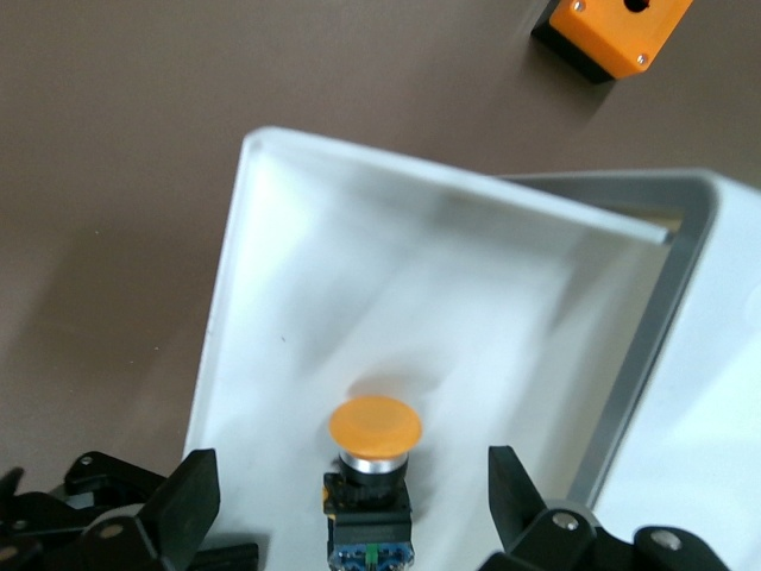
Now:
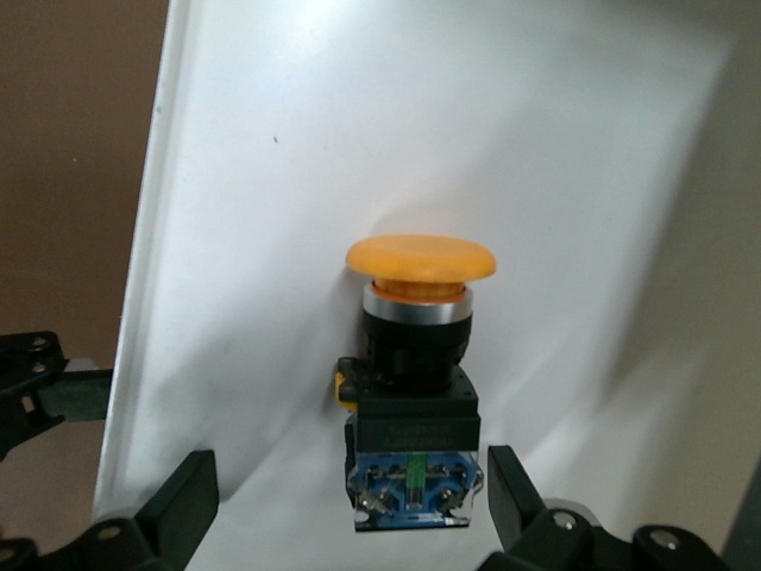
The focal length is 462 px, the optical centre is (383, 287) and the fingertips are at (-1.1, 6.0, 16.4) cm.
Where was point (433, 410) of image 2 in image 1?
[382, 520]
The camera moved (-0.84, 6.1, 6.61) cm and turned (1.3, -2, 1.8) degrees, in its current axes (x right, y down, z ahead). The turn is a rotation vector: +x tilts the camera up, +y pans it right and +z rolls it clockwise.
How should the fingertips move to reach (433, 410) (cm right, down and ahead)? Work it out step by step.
Same point in image 1: (382, 520)
Lens distortion: small
Corrected for the turn = (382, 520) rotated by (-1.3, 2, -1.8) degrees = (406, 533)
Shift in y = 533 - 410 = 123 px
Pixels from centre = 533 - 287 = 246 px
Depth = (focal length * move down - pixels from centre * move ahead) / shift = (462 * 6.1 - 246 * 6.61) / 123 = (2818.2 - 1626.06) / 123 = 1192.14 / 123 = 9.7 cm
Right of the camera = (x - centre x) * depth / focal length = (433 - 383) * 9.7 / 462 = 1.0 cm
Down from the camera = (y - centre y) * depth / focal length = (410 - 287) * 9.7 / 462 = 2.6 cm
Offset = (right, down, depth) - fingertips = (1.0, 2.6, 9.7) - (-1.1, 6.0, 16.4) = (2.1, -3.4, -6.7) cm
Would the fingertips close on that exact spot? no
